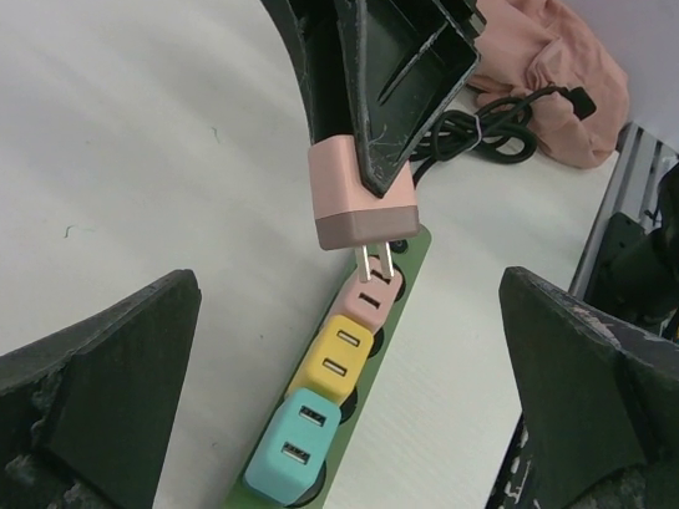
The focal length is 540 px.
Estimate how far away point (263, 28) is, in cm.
52.7
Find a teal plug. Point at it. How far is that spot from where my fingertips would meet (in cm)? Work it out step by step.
Where the fingertips would meet: pixel (349, 279), depth ~ 14.9 cm
Teal plug: pixel (283, 468), depth ~ 22.5 cm
Ahead = object depth - fingertip depth = 22.5 - 14.9 = 7.6 cm
Right of the fingertips ~ -2.9 cm
Down from the fingertips ~ 8.9 cm
Distance = sqrt(ahead**2 + right**2 + down**2) = sqrt(7.6**2 + (-2.9)**2 + 8.9**2) = 12.1 cm
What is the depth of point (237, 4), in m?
0.536
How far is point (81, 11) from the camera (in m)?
0.448
